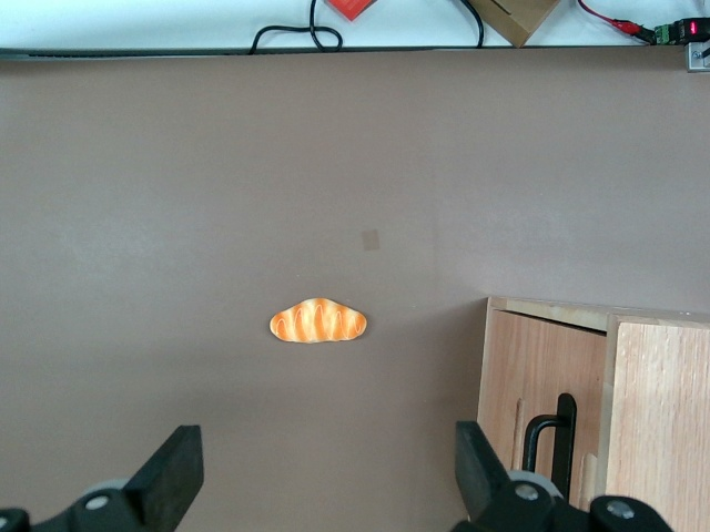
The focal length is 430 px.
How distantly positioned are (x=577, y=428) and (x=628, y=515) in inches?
11.97

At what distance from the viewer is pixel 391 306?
636 mm

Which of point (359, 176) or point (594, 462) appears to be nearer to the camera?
point (594, 462)

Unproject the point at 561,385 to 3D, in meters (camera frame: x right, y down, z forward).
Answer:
(0.185, 0.103, 0.390)

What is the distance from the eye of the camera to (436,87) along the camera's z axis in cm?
64.2

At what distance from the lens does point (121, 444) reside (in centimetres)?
63.7

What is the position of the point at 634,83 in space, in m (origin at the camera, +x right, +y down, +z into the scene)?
(0.412, -0.283, 0.640)

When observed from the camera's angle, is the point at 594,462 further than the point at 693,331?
Yes

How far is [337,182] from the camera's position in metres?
0.64

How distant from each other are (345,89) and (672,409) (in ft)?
1.83

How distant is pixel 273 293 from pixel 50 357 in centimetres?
34.9

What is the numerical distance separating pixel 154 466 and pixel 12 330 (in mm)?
698

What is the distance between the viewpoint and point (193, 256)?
641 millimetres

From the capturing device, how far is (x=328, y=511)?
2.066 ft

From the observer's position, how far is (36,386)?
2.099ft

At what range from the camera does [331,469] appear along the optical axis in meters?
0.63

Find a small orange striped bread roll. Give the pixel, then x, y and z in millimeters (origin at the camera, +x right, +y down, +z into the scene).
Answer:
(316, 321), at (-58, 69, 600)

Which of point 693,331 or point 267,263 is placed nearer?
point 693,331
